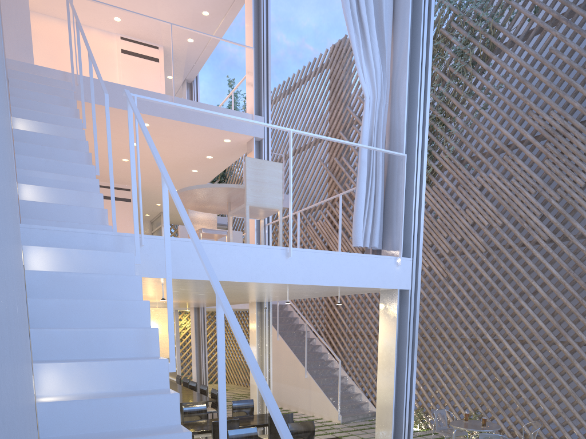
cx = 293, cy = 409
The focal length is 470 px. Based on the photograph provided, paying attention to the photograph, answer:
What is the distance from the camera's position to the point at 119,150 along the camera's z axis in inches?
165

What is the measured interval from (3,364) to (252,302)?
409 centimetres

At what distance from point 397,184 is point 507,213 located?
3.47 metres

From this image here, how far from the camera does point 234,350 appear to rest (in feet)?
25.9

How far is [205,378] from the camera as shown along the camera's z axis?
596 cm

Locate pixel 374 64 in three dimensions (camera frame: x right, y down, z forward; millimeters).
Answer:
(410, -1731, 2365)

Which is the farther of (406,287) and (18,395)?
(406,287)

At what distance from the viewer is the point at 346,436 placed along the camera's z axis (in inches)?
174

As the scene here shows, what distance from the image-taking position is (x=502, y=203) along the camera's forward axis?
3.84 metres

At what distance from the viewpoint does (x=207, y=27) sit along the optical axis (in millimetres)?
4352

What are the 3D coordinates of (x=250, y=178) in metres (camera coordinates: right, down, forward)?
(-0.20, -1.07, 2.18)

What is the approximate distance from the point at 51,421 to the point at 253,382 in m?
3.13

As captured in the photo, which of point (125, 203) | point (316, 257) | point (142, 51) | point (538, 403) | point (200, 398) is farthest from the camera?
point (125, 203)

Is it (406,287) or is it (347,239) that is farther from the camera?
(347,239)

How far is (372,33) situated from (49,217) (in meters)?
1.79

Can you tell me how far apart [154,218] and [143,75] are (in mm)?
2415

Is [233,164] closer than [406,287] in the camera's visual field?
No

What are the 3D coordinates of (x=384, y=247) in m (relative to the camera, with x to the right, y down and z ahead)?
(0.50, -0.88, 2.58)

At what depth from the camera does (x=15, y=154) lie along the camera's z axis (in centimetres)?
230

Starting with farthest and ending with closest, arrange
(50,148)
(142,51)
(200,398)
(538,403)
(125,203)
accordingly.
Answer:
1. (125,203)
2. (142,51)
3. (200,398)
4. (538,403)
5. (50,148)

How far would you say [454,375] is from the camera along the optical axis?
438 centimetres

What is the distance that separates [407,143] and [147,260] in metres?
1.54

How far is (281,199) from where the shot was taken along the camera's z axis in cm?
227
